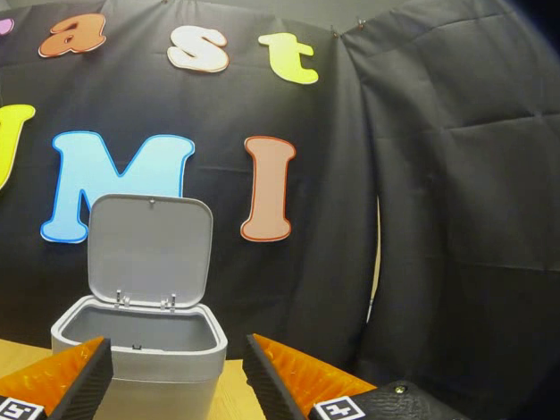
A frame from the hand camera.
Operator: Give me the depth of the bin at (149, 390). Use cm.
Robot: 23.5 centimeters.
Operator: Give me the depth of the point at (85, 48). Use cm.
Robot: 57.2 centimeters.
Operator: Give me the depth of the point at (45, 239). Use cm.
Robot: 49.0 centimeters.
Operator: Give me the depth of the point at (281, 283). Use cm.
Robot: 80.3 centimeters.
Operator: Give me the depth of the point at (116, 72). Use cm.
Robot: 60.9 centimeters.
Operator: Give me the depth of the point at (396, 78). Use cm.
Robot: 81.1 centimeters.
